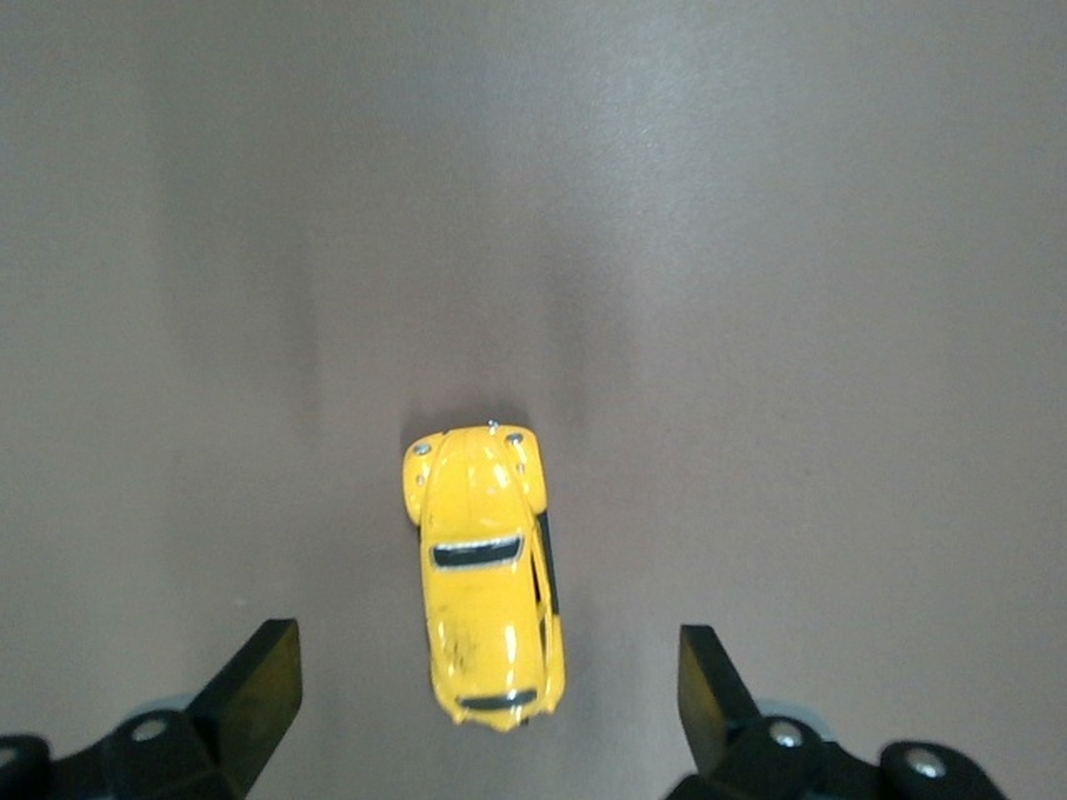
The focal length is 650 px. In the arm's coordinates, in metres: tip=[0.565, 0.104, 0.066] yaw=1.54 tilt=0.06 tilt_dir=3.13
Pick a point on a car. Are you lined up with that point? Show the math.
Car: pixel (475, 495)
Going straight down, the gripper lands at: (502, 587)
Gap right in the picture ≈ -0.008 m
Gap up in the picture ≈ 0.027 m
Picture right, in the arm's axes = (cos(yaw), sin(yaw)) = (cos(1.54), sin(1.54)) = (0.031, 1.000)
Picture up, in the arm's axes = (-sin(yaw), cos(yaw)) = (-1.000, 0.031)
Move = gap right · picture right + gap up · picture up = -0.008 · (0.031, 1.000) + 0.027 · (-1.000, 0.031) = (-0.027, -0.007) m
Target = tip + move = (0.565, 0.104) + (-0.027, -0.007) = (0.538, 0.097) m
Distance to move = √((-0.027)² + (-0.007)²) = 0.028 m
Lined up (within 0.02 m)? 0.028 ≥ 0.02, so no
